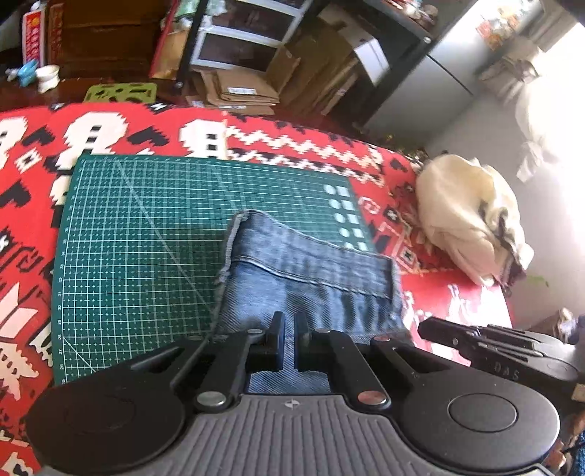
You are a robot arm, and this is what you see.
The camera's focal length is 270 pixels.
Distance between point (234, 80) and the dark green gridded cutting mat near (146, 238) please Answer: approximately 123.5 cm
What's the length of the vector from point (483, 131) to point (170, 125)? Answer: approximately 161.8 cm
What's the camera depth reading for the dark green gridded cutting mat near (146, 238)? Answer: approximately 18.8 cm
